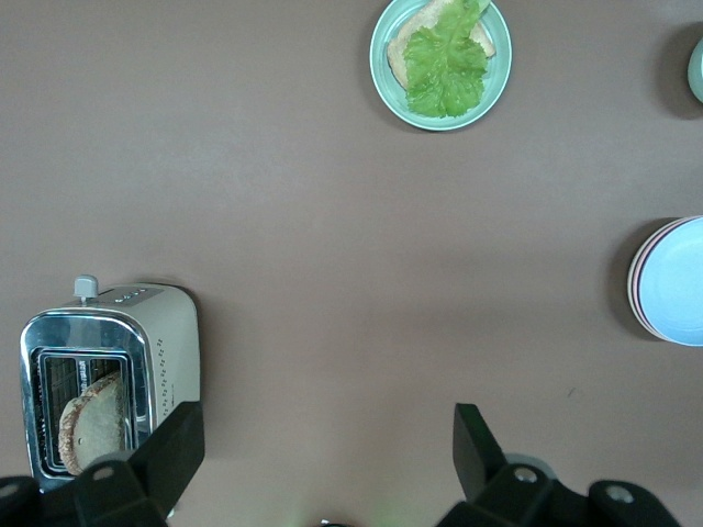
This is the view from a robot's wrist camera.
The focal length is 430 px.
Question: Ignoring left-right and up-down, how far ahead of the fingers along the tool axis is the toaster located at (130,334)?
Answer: Around 32.7 cm.

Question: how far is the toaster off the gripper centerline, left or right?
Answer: Left by 25.3 cm.

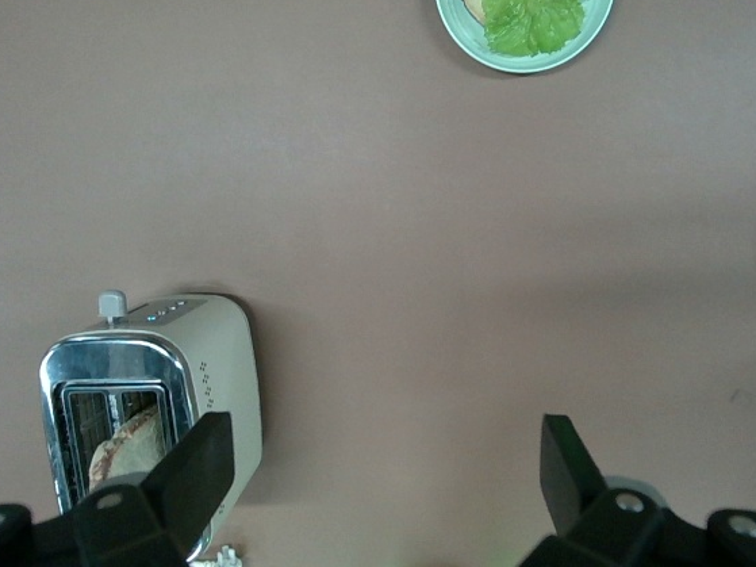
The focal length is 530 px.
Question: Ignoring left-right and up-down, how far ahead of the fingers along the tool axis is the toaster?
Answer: Around 32.9 cm.

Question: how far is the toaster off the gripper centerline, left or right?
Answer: Left by 22.5 cm.

